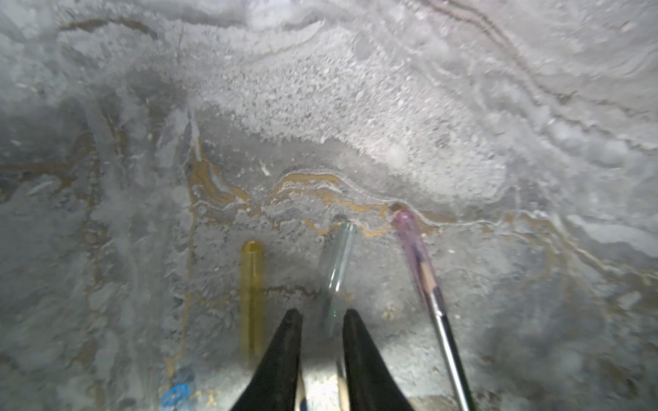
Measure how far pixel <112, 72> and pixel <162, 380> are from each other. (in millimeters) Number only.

122

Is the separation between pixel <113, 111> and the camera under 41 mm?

nope

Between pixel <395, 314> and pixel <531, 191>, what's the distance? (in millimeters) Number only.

94

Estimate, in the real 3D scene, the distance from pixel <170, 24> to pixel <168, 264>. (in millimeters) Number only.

98

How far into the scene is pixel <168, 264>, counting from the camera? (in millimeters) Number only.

96

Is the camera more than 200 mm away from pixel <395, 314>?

nope

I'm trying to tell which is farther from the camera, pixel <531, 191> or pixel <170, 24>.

pixel <531, 191>

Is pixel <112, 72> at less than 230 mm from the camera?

yep

